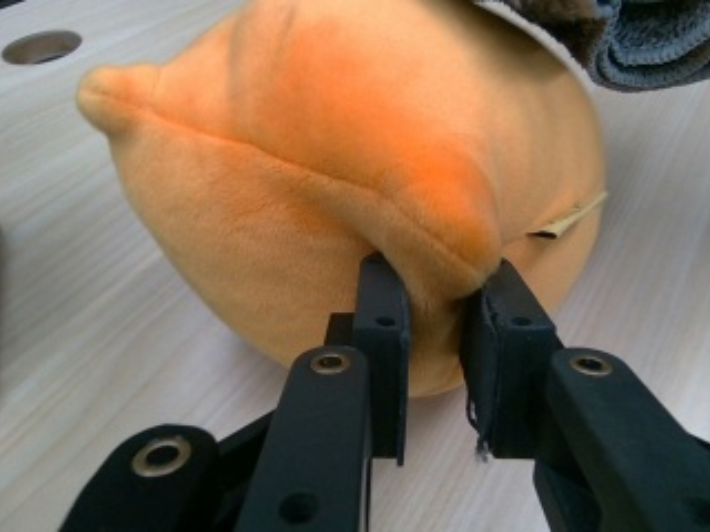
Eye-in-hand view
**Question:** Pixel x=518, y=386 vs pixel x=358, y=105, which is nearer the lens?
**Answer:** Pixel x=518, y=386

**Question:** Distance of pixel x=602, y=289 from the lens?
**Answer:** 18.6 cm

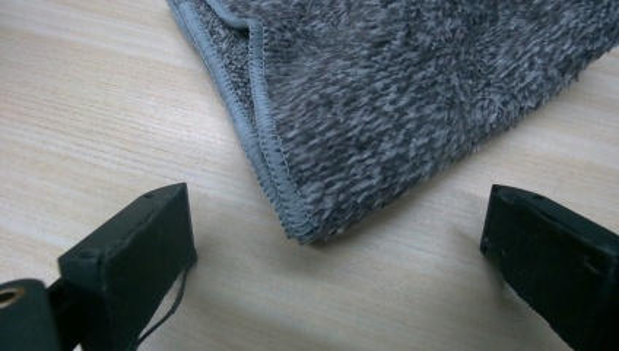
**Question:** Pixel x=302, y=204 vs pixel x=514, y=120, which is nearer the lens?
**Answer:** Pixel x=302, y=204

**Question:** Distance of pixel x=41, y=148 from the lens?
**Answer:** 11.6 cm

